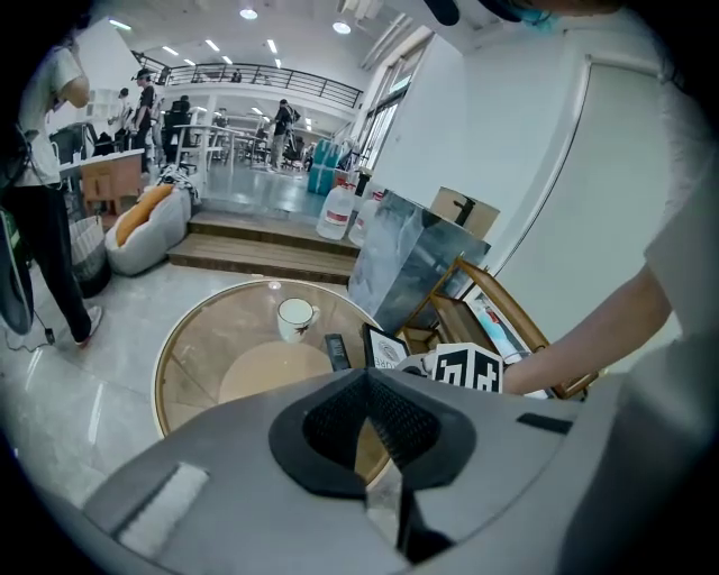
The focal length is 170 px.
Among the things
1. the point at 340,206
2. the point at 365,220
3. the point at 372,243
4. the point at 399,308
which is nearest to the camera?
the point at 399,308

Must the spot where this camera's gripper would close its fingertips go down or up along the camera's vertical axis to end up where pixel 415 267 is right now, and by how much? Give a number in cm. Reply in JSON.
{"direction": "up", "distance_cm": 13.8}

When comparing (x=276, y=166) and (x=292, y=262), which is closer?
(x=292, y=262)

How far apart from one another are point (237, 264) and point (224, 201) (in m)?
0.831

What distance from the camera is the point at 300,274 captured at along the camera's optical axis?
48.78 inches

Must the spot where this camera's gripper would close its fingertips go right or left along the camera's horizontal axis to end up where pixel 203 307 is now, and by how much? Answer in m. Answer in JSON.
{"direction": "left", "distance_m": 0.430}

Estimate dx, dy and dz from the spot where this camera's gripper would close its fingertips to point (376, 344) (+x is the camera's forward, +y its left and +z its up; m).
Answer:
(0.282, -0.030, -0.087)

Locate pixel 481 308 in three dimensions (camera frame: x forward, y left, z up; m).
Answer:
(1.019, -0.827, -0.156)

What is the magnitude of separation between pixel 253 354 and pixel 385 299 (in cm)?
63.5

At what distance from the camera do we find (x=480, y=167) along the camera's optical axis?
2.884 ft

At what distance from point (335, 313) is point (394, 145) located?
256.5 cm

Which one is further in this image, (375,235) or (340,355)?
(375,235)

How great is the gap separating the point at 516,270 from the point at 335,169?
2836mm

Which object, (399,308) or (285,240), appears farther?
(285,240)

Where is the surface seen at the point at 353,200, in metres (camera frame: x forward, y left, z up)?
(1.439, 0.072, 0.776)

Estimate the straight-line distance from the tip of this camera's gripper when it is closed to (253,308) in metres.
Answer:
0.504

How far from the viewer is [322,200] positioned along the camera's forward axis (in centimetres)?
233.6

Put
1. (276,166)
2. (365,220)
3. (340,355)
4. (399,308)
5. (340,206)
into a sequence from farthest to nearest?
1. (276,166)
2. (365,220)
3. (340,206)
4. (399,308)
5. (340,355)

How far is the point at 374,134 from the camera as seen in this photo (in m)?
3.381

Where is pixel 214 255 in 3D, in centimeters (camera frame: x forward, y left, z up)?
(98.1, 105.5, 21.8)

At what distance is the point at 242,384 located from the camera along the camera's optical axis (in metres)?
0.408

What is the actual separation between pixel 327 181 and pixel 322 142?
0.640 m

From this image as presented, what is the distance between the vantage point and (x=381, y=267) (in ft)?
3.012

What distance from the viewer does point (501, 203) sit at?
0.766 meters

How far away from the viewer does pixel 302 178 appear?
3.479m

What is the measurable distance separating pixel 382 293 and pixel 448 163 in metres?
1.261

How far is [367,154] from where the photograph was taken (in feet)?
11.869
